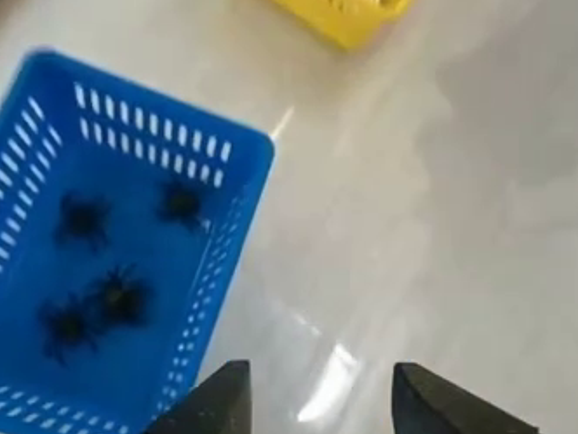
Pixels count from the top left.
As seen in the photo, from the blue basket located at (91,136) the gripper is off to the right.
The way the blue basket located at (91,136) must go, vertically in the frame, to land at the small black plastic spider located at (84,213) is down.
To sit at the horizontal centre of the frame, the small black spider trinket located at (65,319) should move right.
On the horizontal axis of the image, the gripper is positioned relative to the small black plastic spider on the right.
